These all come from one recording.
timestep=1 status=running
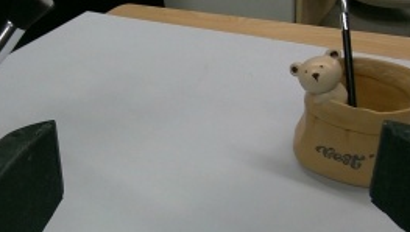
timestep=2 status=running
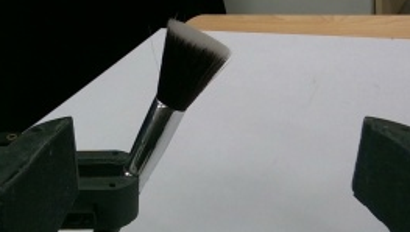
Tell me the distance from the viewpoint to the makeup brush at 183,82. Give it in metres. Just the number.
0.133
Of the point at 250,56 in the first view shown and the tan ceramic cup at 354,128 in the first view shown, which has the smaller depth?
tan ceramic cup at 354,128 in the first view shown
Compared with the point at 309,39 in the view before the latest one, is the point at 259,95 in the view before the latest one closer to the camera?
yep
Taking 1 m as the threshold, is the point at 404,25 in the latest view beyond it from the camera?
nope
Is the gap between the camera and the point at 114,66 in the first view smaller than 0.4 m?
nope
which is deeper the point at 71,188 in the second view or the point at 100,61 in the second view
point at 100,61 in the second view
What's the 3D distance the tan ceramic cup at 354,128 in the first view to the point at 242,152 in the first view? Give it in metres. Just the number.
0.108
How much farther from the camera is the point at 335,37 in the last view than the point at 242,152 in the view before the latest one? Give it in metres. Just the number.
0.124
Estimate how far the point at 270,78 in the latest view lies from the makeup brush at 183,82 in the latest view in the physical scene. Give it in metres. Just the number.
0.292
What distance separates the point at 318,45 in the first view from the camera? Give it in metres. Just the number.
0.473
